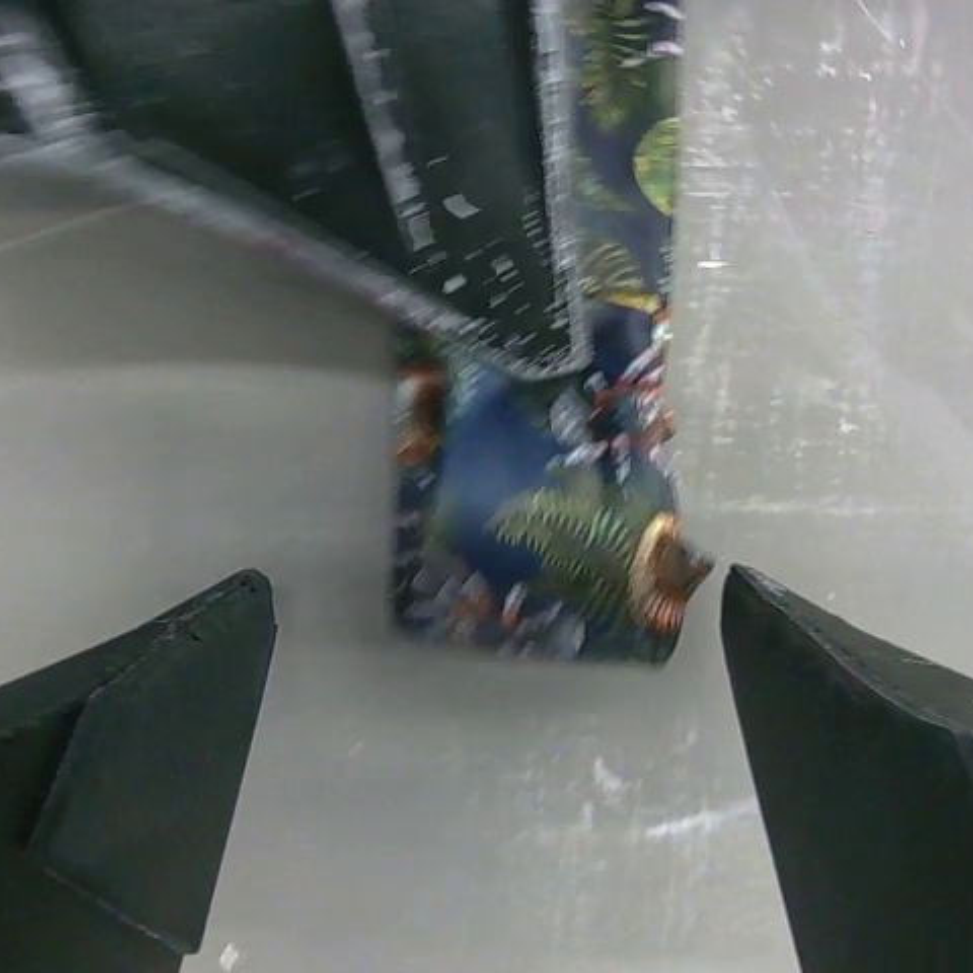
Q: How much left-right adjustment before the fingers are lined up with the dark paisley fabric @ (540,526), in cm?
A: right 0.7 centimeters
